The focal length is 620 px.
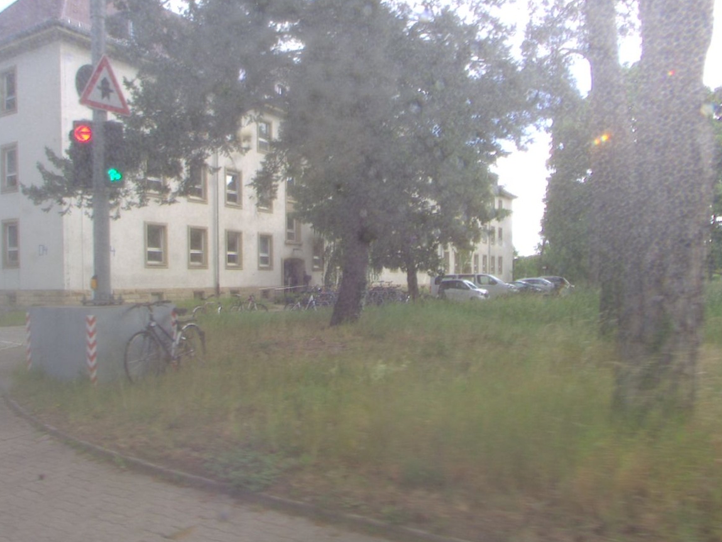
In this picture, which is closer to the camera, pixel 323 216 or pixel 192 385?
pixel 192 385

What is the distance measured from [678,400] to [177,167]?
1037 cm

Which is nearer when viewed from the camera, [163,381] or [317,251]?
[163,381]

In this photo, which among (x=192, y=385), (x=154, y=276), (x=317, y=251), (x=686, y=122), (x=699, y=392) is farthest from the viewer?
(x=317, y=251)

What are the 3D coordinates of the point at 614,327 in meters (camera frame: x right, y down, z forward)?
(3.96, 0.85, 10.02)

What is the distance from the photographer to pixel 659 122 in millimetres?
4482

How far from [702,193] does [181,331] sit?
633 cm

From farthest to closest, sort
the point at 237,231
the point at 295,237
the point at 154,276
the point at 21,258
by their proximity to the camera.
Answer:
the point at 295,237 > the point at 237,231 > the point at 154,276 > the point at 21,258

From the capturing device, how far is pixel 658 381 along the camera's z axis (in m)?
4.25

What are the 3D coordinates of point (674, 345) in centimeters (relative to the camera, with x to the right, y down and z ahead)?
(207, 48, 426)

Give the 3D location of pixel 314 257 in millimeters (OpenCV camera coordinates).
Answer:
(-3365, -917, 43166)

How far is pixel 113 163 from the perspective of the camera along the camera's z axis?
818cm

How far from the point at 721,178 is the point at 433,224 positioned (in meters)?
23.1

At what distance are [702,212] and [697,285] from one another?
0.49 meters

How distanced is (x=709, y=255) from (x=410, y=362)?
423 cm

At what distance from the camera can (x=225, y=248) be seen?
3524 centimetres

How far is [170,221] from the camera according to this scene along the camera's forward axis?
1244 inches

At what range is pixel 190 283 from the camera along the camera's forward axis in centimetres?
3277

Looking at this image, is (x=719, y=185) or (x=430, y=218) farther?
(x=430, y=218)

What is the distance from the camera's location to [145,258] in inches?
1186

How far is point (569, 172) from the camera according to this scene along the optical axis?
46.5 m

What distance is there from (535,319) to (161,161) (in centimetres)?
943

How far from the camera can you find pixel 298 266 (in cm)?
4212
